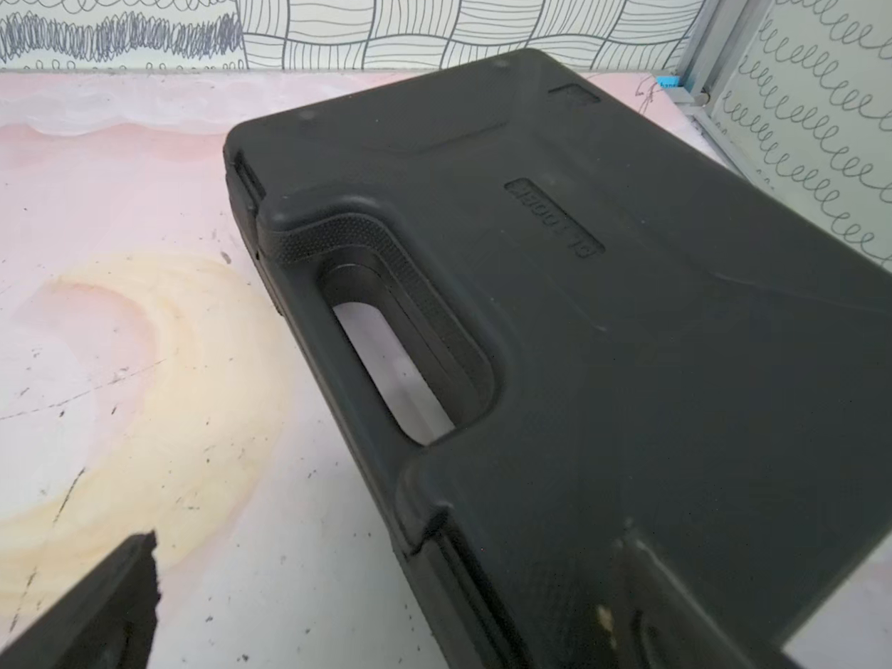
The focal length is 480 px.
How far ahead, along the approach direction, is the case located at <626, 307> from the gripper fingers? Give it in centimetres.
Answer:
7.2 centimetres
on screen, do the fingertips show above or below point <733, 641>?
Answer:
Above
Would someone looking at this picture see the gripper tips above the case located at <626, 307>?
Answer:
No
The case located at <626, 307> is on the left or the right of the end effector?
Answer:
Right
